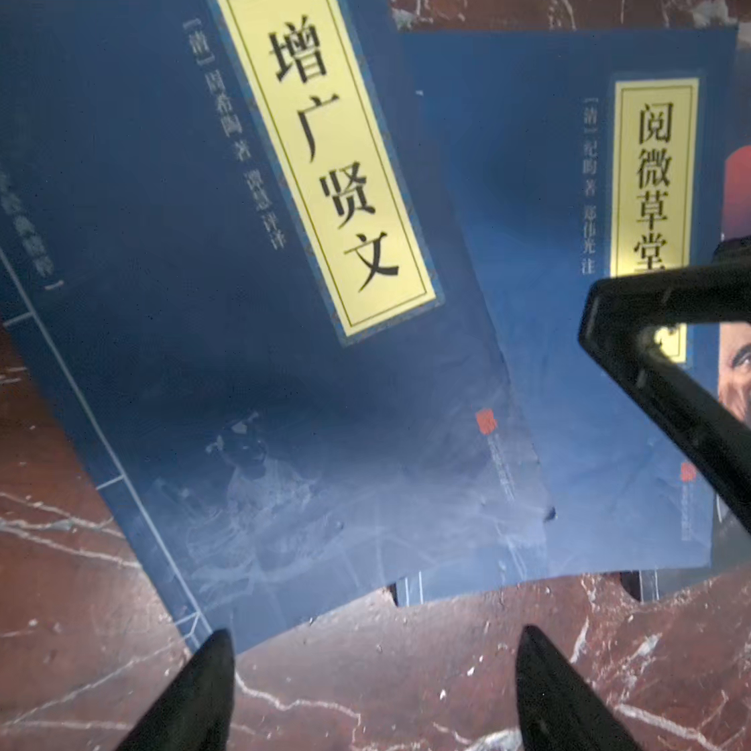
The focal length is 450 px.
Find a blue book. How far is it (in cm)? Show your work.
Pixel: (171, 164)
Opposite edges: (24, 359), (454, 219)
Span in pixels = sqrt((454 - 24)^2 + (359 - 219)^2) = 452 px
Real span: about 12.9 cm
Depth = focal length * real span / span in pixels = 450 * 12.9 / 452 = 12.8 cm
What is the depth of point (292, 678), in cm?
17.3
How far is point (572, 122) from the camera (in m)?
0.15
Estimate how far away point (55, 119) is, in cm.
11.6
